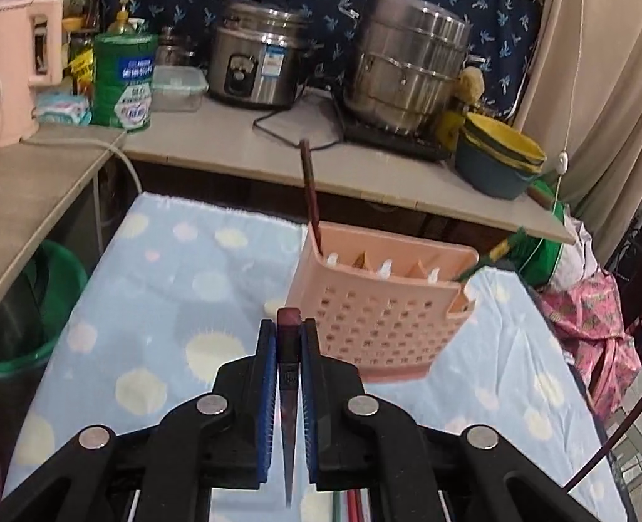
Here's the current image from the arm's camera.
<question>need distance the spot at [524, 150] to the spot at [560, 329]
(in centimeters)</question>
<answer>Roughly 49.8cm</answer>
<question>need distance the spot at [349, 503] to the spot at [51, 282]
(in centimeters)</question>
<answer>Roughly 65.1cm</answer>
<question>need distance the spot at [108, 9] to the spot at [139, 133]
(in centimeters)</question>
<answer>Roughly 63.6cm</answer>
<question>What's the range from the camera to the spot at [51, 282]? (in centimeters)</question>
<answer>Roughly 60.8cm</answer>
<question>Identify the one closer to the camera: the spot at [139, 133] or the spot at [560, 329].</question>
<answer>The spot at [139, 133]</answer>
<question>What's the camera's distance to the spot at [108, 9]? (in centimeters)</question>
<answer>Roughly 86.1cm</answer>
